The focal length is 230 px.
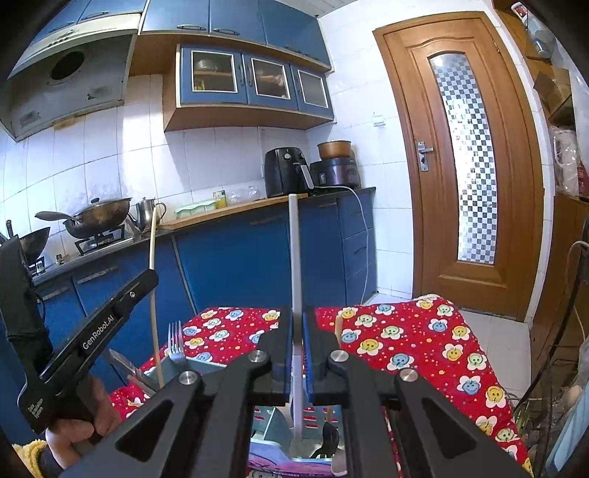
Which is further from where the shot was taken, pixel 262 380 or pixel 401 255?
pixel 401 255

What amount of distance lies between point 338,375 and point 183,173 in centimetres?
128.0

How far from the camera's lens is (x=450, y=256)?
3.773 ft

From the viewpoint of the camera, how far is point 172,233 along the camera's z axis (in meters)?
0.644

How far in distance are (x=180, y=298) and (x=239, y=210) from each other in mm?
368

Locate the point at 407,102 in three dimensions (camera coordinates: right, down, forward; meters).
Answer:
(0.679, -0.924, 1.008)

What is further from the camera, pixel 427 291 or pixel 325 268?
pixel 427 291

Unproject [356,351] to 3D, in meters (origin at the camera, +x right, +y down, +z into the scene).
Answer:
(0.093, 0.147, 0.315)

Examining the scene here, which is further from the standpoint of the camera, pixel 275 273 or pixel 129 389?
pixel 275 273

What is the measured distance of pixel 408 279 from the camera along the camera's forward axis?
142.5 cm

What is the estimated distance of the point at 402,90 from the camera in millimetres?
992

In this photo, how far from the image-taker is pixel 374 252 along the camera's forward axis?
60.04 inches

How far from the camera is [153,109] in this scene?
0.873 metres

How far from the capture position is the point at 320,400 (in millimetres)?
68

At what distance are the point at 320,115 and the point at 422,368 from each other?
1.525m

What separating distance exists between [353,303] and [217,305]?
3.038 ft

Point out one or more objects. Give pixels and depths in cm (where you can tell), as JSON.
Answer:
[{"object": "blue utensil holder", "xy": [206, 366], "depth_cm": 19.0}, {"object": "grey flat-handled utensil", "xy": [296, 272]}]

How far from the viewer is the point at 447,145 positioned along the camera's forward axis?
3.133 ft
